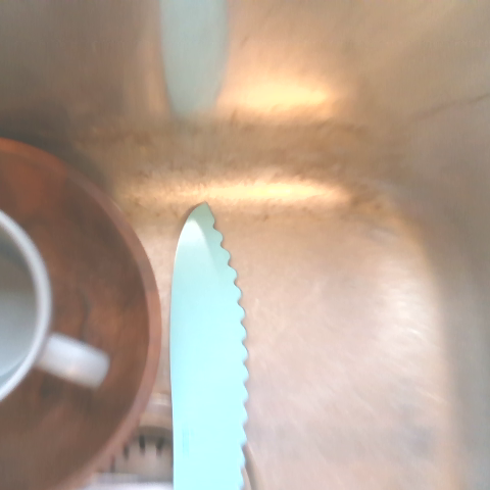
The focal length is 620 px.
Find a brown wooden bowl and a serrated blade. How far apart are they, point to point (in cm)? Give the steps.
Brown wooden bowl: pixel (55, 433), depth ≈ 30.5 cm
Serrated blade: pixel (207, 332), depth ≈ 32.6 cm
Offset across the image ≈ 8.9 cm
Depth offset = 32.6 − 30.5 = 2.1 cm
Straight-line distance = √(offset across the image² + depth offset²) = √(8.9² + 2.1²) = 9.1 cm
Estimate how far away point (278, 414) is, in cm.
32.2
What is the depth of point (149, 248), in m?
0.333
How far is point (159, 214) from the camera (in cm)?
33.4
